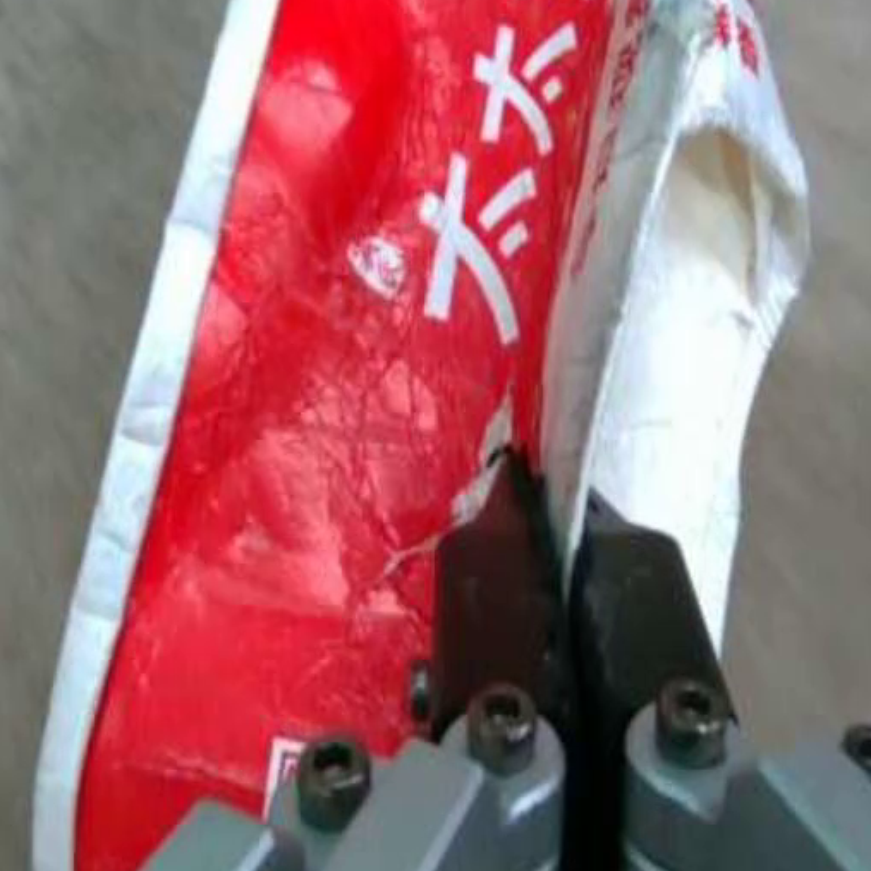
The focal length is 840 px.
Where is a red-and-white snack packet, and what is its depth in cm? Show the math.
Position in the image: (492, 210)
Edge pixels: (138, 342), (738, 480)
Apparent size = √((738 − 138)² + (480 − 342)²) = 616 px
Physical size ≈ 10.4 cm
Distance from the camera = focal length × physical size ÷ apparent size = 840 × 10.4 ÷ 616 = 14.2 cm
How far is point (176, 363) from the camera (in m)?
0.139
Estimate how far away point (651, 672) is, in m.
0.101
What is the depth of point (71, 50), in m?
0.169
